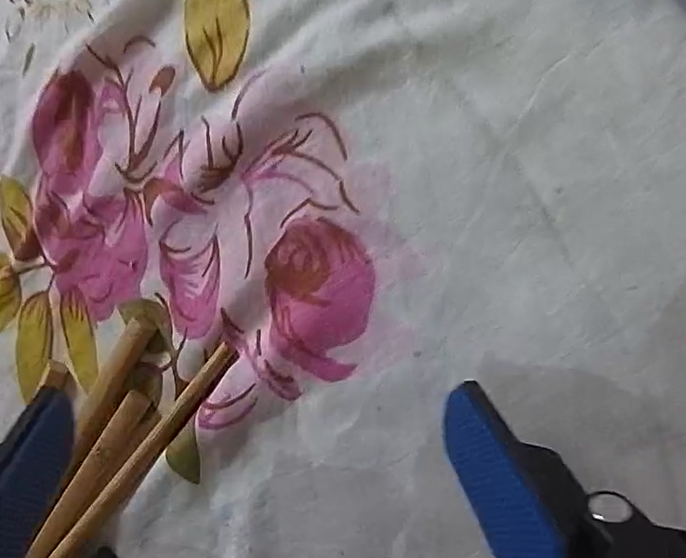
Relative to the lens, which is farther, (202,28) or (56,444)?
(202,28)

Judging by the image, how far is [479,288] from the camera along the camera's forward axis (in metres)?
0.134

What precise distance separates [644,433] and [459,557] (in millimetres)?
55

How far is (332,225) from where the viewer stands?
14.7 cm

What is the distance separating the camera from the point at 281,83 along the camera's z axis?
0.150 metres

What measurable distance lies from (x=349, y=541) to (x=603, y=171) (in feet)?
0.370

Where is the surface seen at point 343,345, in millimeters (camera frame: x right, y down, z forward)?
(0, 17, 145)

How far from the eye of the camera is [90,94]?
0.175m

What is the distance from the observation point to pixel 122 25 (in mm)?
166

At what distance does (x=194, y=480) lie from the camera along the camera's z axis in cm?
15.9

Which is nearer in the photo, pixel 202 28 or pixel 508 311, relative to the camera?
pixel 508 311

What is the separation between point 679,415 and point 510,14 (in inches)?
4.13

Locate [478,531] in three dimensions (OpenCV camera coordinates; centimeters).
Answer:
(3.6, 6.3, 13.2)

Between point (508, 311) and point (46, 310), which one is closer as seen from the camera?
point (508, 311)

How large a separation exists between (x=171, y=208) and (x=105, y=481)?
9.2 cm

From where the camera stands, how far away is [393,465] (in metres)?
0.140

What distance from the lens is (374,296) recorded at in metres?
0.143

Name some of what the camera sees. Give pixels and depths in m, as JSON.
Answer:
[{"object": "white cloth", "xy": [550, 152], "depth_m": 0.128}]
